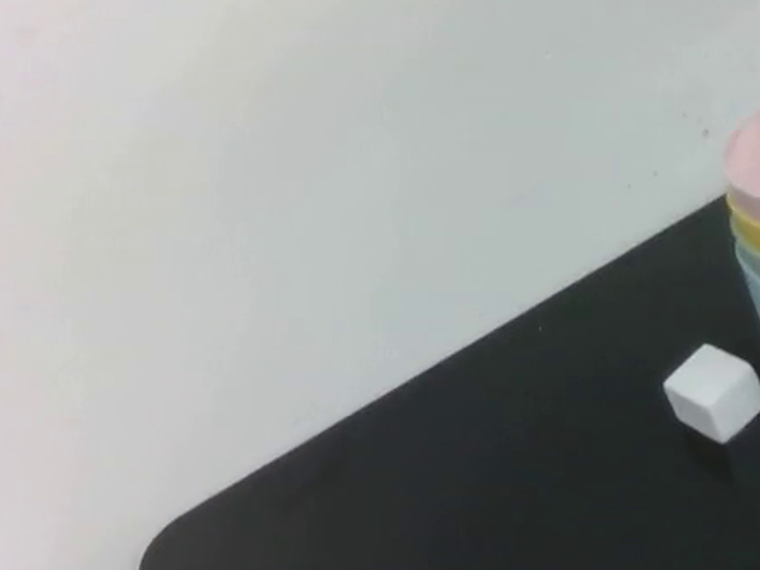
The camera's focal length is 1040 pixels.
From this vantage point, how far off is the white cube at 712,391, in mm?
519 mm
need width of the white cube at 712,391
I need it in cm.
4.7 cm
